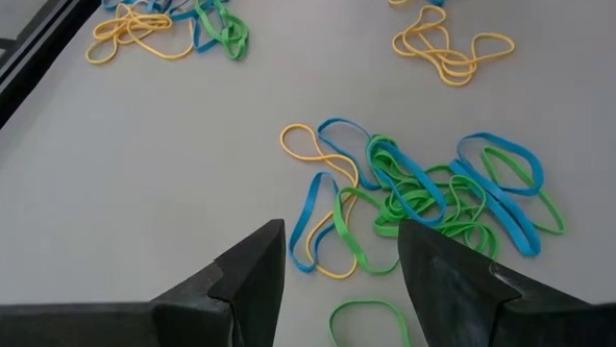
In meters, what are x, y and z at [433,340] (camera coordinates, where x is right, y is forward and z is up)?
(0.031, 0.083, -0.042)

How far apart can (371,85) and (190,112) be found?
16.5 cm

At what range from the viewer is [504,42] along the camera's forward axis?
0.33 meters

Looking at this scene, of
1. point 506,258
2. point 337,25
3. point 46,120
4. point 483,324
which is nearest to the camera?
point 483,324

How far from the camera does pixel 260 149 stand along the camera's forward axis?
278 mm

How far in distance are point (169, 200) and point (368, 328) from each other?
17.0 centimetres

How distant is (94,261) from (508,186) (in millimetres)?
308

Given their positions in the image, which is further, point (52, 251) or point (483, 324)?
point (52, 251)

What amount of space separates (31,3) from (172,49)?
82.13 inches

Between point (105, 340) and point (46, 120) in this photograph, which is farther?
point (46, 120)

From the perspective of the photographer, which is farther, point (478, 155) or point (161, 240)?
point (478, 155)

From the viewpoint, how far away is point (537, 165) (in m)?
0.26

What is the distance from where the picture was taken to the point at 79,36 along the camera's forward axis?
0.36 metres

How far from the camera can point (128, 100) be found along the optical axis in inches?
12.19

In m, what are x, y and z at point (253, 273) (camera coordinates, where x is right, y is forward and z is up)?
(-0.011, 0.070, -0.021)

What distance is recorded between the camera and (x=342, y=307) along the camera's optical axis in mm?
215

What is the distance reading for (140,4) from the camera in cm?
37.3

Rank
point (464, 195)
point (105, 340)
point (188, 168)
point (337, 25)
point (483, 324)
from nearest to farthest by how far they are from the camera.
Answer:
point (105, 340) → point (483, 324) → point (464, 195) → point (188, 168) → point (337, 25)

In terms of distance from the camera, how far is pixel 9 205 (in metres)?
0.26

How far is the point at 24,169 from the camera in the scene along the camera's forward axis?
27.6cm

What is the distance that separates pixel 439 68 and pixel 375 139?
114 mm

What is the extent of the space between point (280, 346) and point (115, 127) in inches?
9.03

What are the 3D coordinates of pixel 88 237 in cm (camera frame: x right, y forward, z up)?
(-16.1, 24.5, -4.7)
